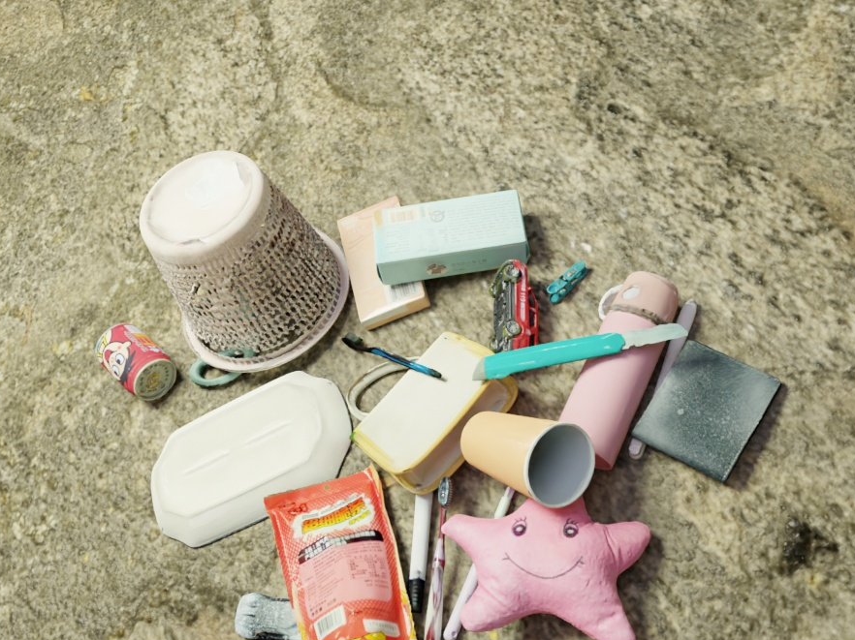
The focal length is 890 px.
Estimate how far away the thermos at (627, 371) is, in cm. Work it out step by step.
Edge pixels: (665, 278), (595, 466)
Physical size parallel to the image plane ≈ 20.2 cm
Size in pixels = √((665 − 595)² + (466 − 278)²) = 201 px
Depth = focal length × physical size ÷ size in pixels = 890 × 20.2 ÷ 201 = 89.4 cm
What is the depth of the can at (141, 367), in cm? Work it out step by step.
Edge pixels: (105, 330), (167, 393)
Physical size parallel to the image plane ≈ 11.2 cm
Size in pixels = √((167 − 105)² + (393 − 330)²) = 88 px
Depth = focal length × physical size ÷ size in pixels = 890 × 11.2 ÷ 88 = 113.3 cm
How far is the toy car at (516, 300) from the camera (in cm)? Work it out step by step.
Edge pixels: (513, 259), (514, 349)
Physical size parallel to the image plane ≈ 9.8 cm
Size in pixels = √((514 − 513)² + (349 − 259)²) = 90 px
Depth = focal length × physical size ÷ size in pixels = 890 × 9.8 ÷ 90 = 96.9 cm
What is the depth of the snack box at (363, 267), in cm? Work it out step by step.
Edge pixels: (365, 208), (398, 319)
Physical size parallel to the image plane ≈ 14.0 cm
Size in pixels = √((398 − 365)² + (319 − 208)²) = 116 px
Depth = focal length × physical size ÷ size in pixels = 890 × 14.0 ÷ 116 = 107.4 cm
